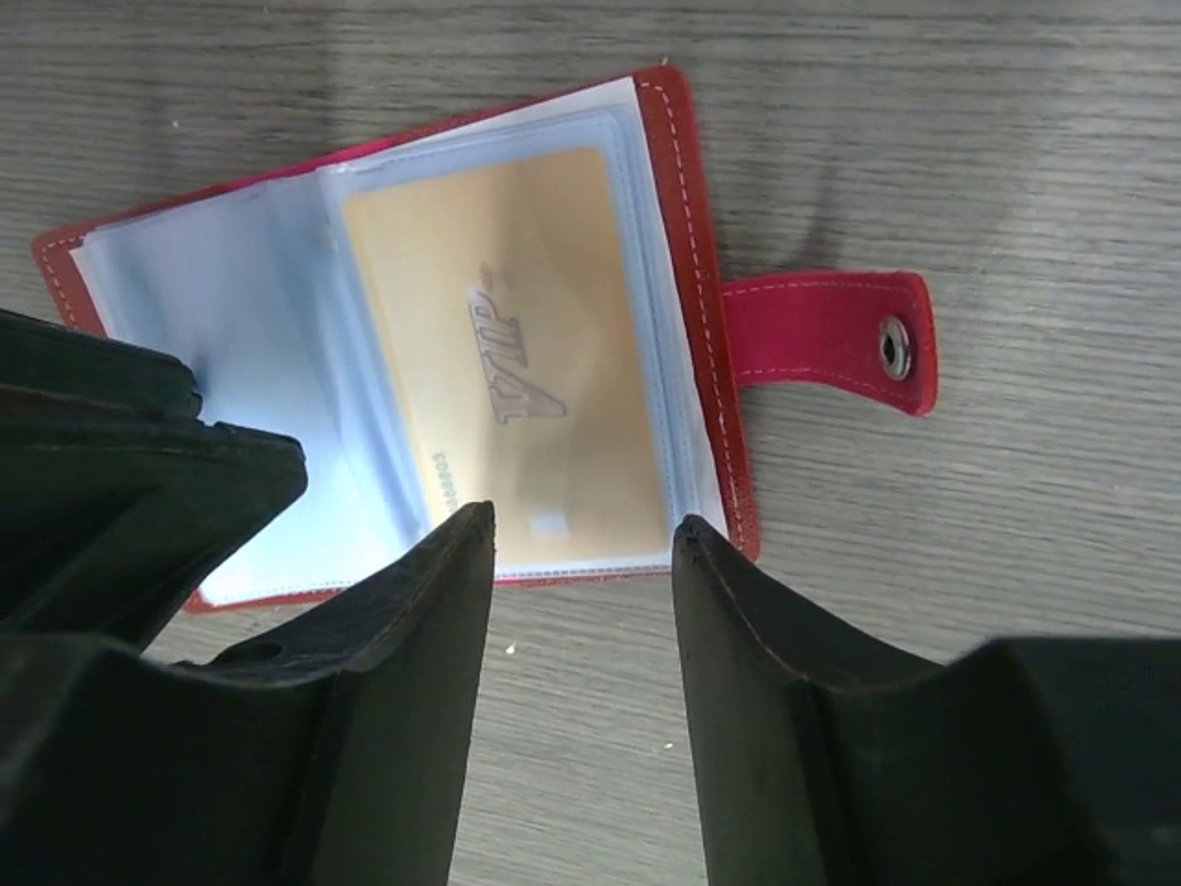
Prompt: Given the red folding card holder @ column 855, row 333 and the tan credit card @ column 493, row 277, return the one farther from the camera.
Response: Looks like the tan credit card.

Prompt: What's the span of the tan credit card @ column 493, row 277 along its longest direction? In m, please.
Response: It measures roughly 0.085 metres.

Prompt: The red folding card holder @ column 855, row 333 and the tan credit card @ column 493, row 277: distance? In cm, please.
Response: Looks like 6.9 centimetres.

